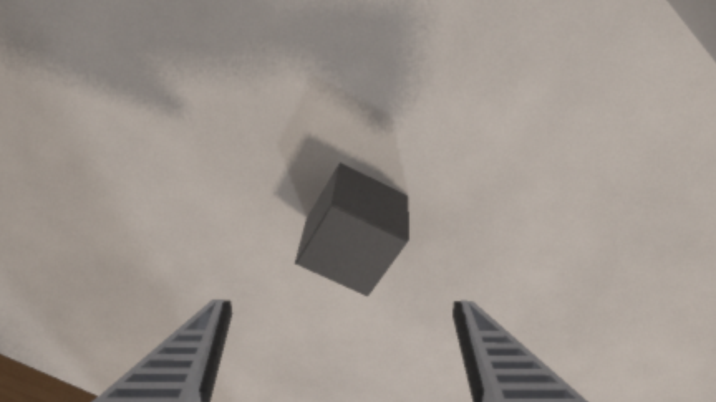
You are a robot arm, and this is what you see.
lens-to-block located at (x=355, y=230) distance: 211 millimeters.
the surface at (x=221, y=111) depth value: 224 millimeters.
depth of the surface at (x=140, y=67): 216 millimeters.
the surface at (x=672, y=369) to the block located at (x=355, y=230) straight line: 178 millimeters.
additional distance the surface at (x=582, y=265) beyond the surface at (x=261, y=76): 37 millimeters.
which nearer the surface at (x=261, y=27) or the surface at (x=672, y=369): The surface at (x=261, y=27).
